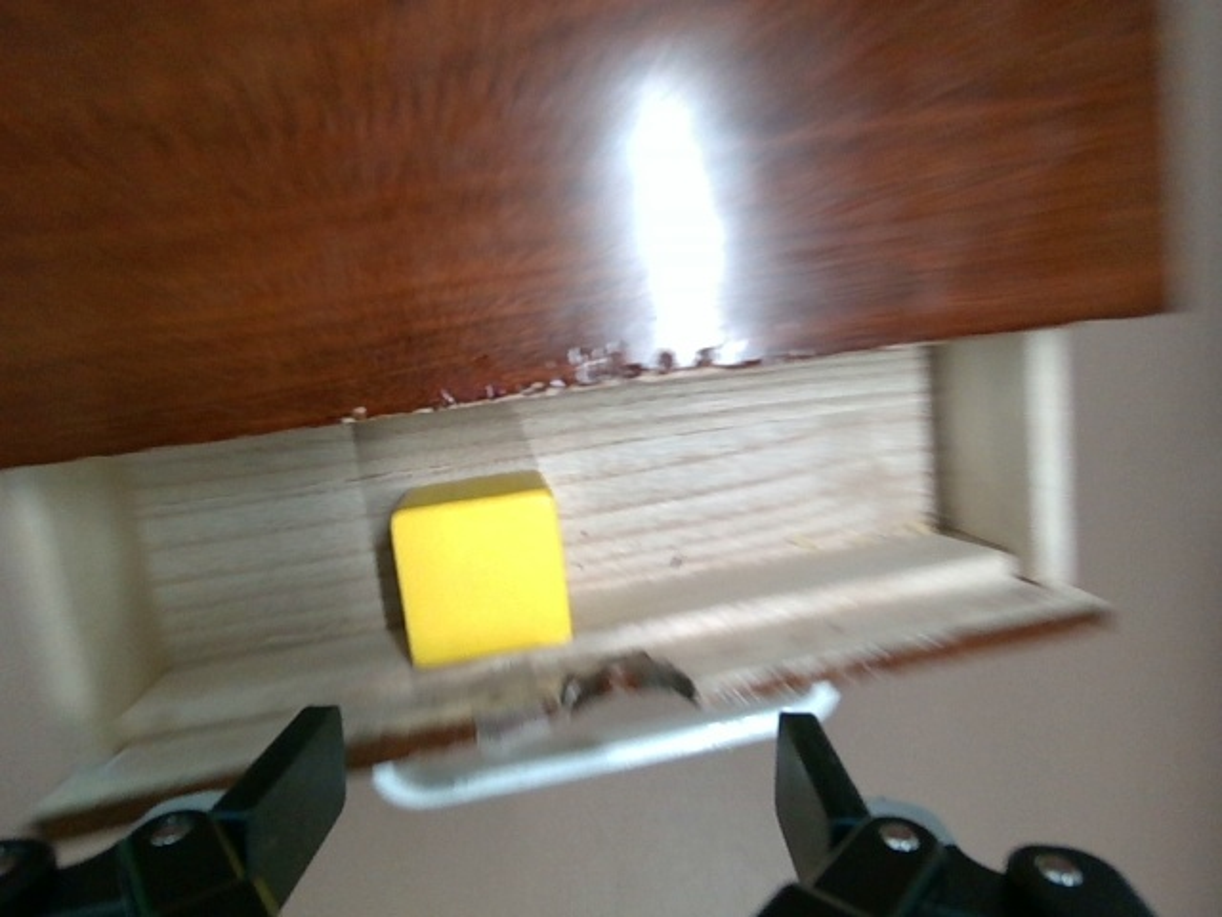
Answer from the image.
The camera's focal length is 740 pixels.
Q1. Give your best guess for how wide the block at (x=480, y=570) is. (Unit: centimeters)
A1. Looks like 5.3 cm.

